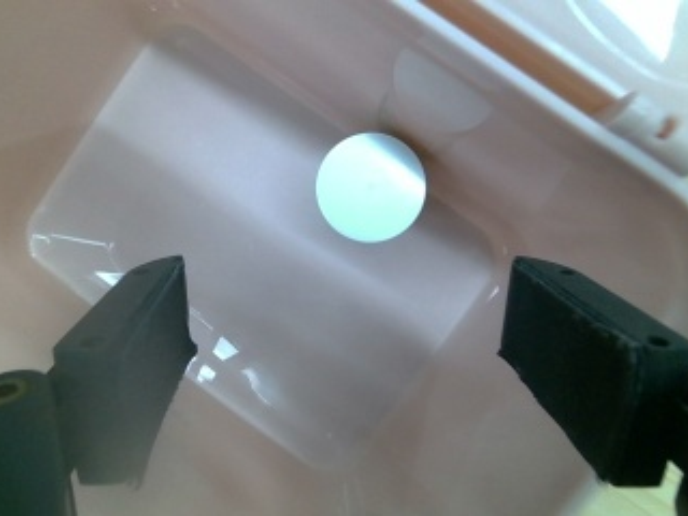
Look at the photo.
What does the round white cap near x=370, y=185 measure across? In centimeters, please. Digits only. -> 4.0
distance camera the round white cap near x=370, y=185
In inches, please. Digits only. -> 6.7
